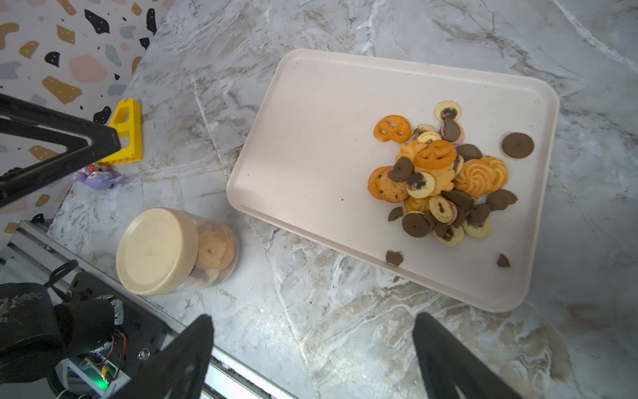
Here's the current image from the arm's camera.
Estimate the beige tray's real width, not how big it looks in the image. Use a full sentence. The true width of the beige tray is 27.0 centimetres.
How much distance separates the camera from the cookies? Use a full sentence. The distance between the lens and the cookies is 25.3 centimetres.
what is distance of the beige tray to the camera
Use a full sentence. Along the camera's viewing axis, the beige tray is 33.6 centimetres out.
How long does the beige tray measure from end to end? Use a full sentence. Tip to tip, the beige tray measures about 38.4 centimetres.
